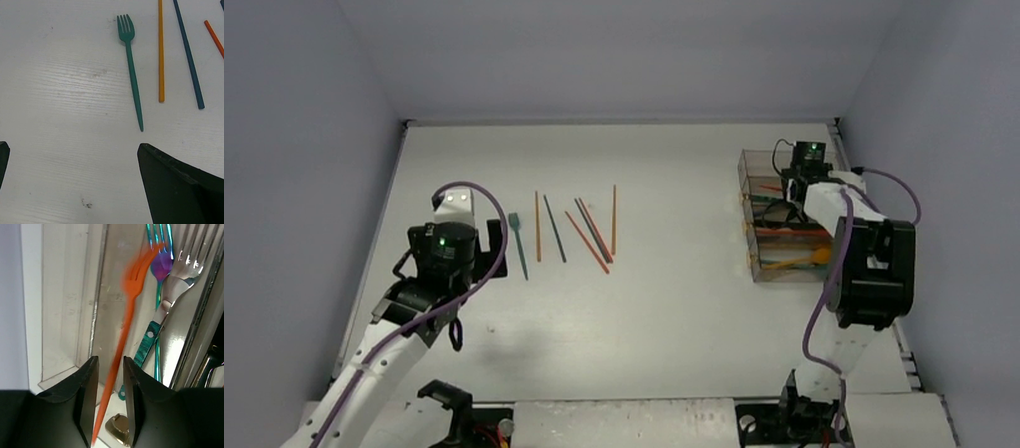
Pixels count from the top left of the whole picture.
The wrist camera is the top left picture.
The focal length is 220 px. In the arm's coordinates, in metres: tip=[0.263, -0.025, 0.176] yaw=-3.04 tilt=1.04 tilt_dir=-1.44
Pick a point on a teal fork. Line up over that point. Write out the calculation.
Teal fork: at (131, 68)
Going straight down, the gripper lands at: (82, 152)
Error right in the image ≈ 0.069 m
Error up in the image ≈ 0.120 m
Image right, in the arm's axes = (cos(yaw), sin(yaw)) = (cos(-3.04), sin(-3.04)) = (-0.995, -0.101)
Image up, in the arm's axes = (-sin(yaw), cos(yaw)) = (0.101, -0.995)
Move = error right × image right + error up × image up = 0.069 × (-0.995, -0.101) + 0.120 × (0.101, -0.995) = (-0.057, -0.126) m
New position = tip + move = (0.263, -0.025) + (-0.057, -0.126) = (0.206, -0.151) m
Length of the move = √((-0.057)² + (-0.126)²) = 0.138 m
Lined up before the move (within 0.02 m)? 0.138 ≥ 0.02, so no
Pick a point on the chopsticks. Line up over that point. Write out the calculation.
Chopsticks: at (161, 40)
Going straight down, the gripper lands at: (82, 152)
Error right in the image ≈ 0.114 m
Error up in the image ≈ 0.162 m
Image right, in the arm's axes = (cos(yaw), sin(yaw)) = (cos(-3.04), sin(-3.04)) = (-0.995, -0.101)
Image up, in the arm's axes = (-sin(yaw), cos(yaw)) = (0.101, -0.995)
Move = error right × image right + error up × image up = 0.114 × (-0.995, -0.101) + 0.162 × (0.101, -0.995) = (-0.097, -0.173) m
New position = tip + move = (0.263, -0.025) + (-0.097, -0.173) = (0.166, -0.198) m
Length of the move = √((-0.097)² + (-0.173)²) = 0.198 m
Lined up before the move (within 0.02 m)? 0.198 ≥ 0.02, so no
